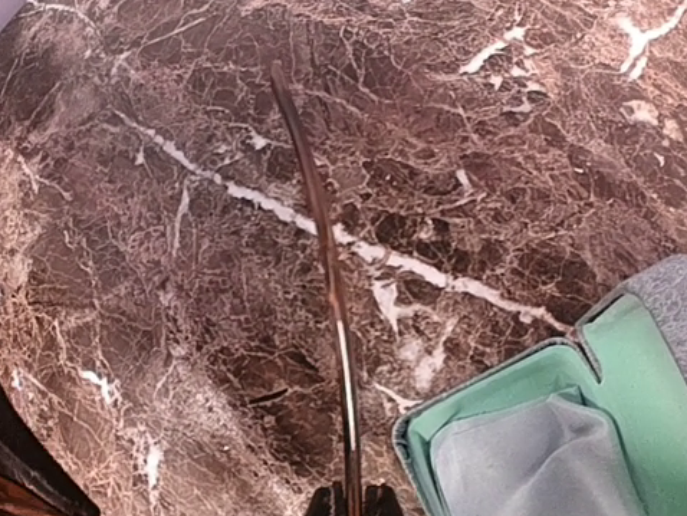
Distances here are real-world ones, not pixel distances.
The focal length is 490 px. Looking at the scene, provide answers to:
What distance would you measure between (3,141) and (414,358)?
326mm

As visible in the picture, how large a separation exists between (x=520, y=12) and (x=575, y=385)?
0.17 m

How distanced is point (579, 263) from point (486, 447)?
73mm

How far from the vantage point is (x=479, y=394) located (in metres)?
0.15

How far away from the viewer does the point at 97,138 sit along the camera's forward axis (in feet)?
0.85

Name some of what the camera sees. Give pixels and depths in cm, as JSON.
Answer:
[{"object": "thin temple", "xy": [326, 243], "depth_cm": 19.5}]

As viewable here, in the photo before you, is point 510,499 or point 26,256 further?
point 26,256

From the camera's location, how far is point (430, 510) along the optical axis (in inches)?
5.71

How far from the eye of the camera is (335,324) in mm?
184

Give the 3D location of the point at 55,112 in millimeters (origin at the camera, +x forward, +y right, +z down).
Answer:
(283, -194, -97)

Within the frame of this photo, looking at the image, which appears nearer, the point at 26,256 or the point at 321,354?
the point at 321,354

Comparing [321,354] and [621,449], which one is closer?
[621,449]

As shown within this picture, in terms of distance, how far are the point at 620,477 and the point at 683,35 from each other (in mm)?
191

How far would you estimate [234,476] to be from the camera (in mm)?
178

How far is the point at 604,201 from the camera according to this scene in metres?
0.17

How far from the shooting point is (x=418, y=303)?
178 millimetres

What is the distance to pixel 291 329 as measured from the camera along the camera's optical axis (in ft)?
0.62

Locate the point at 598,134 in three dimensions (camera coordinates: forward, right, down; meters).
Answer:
(0.175, 0.102, -0.049)
